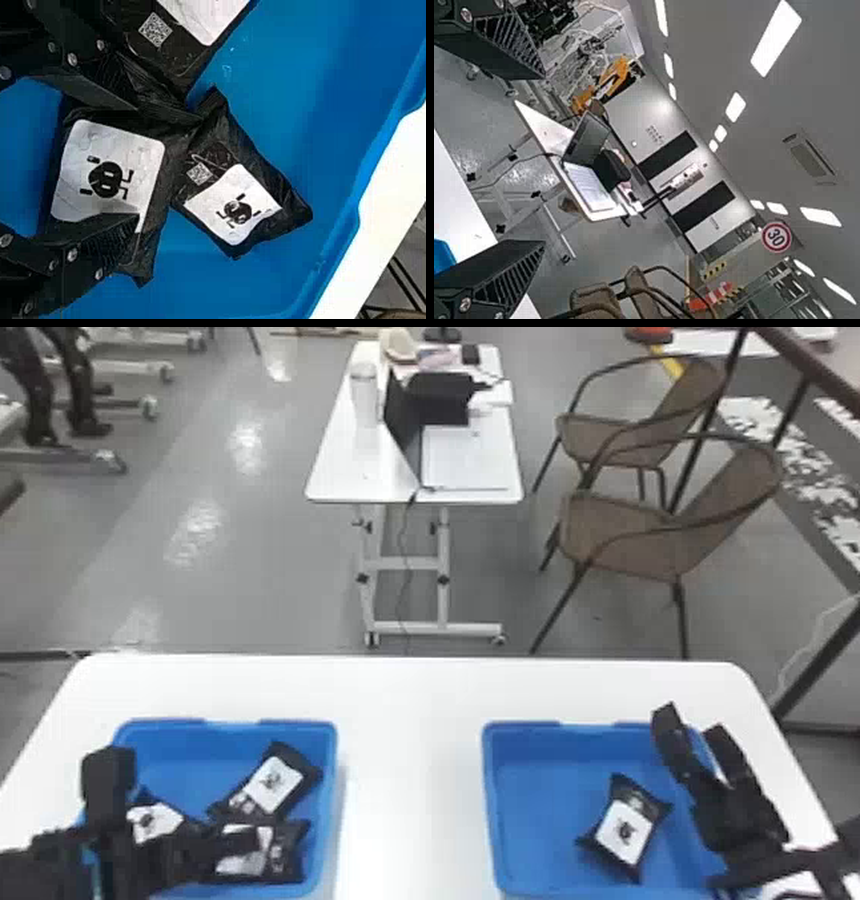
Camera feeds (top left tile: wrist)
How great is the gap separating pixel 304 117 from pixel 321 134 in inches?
0.84

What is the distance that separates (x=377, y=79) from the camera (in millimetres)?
185

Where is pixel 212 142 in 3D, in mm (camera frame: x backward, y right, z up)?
(-191, 0, 11)

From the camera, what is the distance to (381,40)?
0.183 metres

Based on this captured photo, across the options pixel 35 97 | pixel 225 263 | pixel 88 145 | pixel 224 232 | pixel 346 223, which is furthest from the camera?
pixel 225 263

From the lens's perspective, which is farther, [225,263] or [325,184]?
[225,263]

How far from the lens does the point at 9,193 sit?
0.667ft

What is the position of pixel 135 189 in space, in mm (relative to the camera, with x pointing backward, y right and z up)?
(-168, -44, -17)

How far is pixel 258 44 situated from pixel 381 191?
8.78 inches

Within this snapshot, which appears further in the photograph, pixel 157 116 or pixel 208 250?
pixel 208 250

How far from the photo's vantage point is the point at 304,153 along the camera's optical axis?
24.1cm

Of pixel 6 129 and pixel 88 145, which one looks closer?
pixel 88 145

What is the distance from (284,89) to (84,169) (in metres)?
0.152

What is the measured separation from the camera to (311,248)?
0.230 metres

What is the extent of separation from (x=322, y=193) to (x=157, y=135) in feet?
0.451

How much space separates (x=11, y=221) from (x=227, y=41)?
19.5 centimetres

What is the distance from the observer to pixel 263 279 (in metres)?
0.263

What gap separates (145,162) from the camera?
164 mm

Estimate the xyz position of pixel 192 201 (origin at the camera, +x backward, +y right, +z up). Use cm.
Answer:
(-21.3, -1.5, -3.1)

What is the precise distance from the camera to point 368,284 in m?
0.387

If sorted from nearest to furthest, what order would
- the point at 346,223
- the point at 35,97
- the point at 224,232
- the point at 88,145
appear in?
the point at 88,145 → the point at 35,97 → the point at 346,223 → the point at 224,232

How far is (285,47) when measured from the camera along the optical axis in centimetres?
20.7

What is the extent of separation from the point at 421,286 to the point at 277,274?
2317mm
